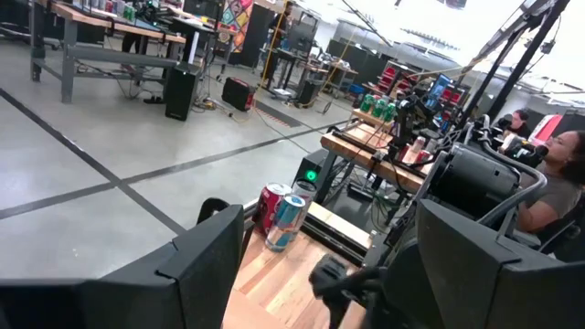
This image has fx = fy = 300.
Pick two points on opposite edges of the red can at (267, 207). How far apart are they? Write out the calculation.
Actual size ≈ 12.8 cm
Edges: (256, 227), (280, 184)
Apparent size = sqrt((280 - 256)^2 + (227 - 184)^2) = 49 px
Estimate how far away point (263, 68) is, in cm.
597.5
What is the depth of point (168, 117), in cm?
366.2
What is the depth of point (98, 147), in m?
2.507
